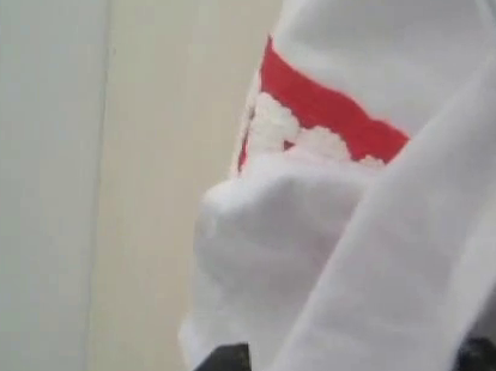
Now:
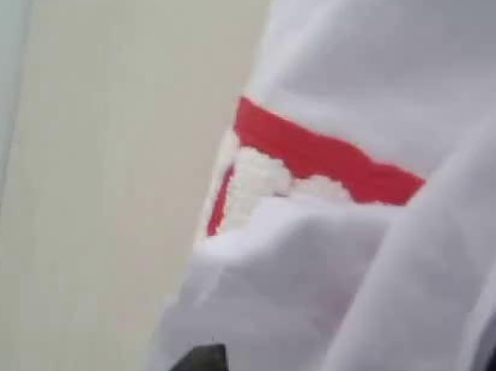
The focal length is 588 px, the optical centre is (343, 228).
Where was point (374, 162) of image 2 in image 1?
[369, 116]
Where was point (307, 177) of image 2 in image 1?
[311, 128]
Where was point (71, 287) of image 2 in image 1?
[157, 191]
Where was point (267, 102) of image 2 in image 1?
[283, 50]
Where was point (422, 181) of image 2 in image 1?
[407, 139]
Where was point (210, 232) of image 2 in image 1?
[238, 167]
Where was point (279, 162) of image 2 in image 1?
[289, 111]
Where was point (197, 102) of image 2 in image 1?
[251, 26]
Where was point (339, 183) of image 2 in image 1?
[337, 136]
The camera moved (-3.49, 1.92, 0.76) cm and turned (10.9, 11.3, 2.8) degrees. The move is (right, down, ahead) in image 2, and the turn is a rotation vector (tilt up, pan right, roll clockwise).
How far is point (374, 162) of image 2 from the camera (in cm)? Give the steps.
Match in image 1: (369, 116)
Lens distortion: small
Without the rotation = (369, 116) rotated by (-10.9, -11.3, -2.8) degrees = (250, 231)
Parallax in x = 250 - 374 = -124 px
Pixels from centre = 250 - 343 = -93 px
Depth = (focal length * move right - pixels from centre * move ahead) / parallax = (588 * (-3.49) - (-93) * 0.76) / (-124) = (-2052.12 - (-70.68)) / (-124) = -1981.44 / (-124) = 16.0 cm
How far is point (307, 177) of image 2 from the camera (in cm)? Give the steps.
Match in image 1: (311, 128)
Lens distortion: small
Without the rotation = (311, 128) rotated by (-10.9, -11.3, -2.8) degrees = (191, 244)
Parallax in x = 191 - 307 = -116 px
Pixels from centre = 191 - 343 = -152 px
Depth = (focal length * move right - pixels from centre * move ahead) / parallax = (588 * (-3.49) - (-152) * 0.76) / (-116) = (-2052.12 - (-115.52)) / (-116) = -1936.6 / (-116) = 16.7 cm
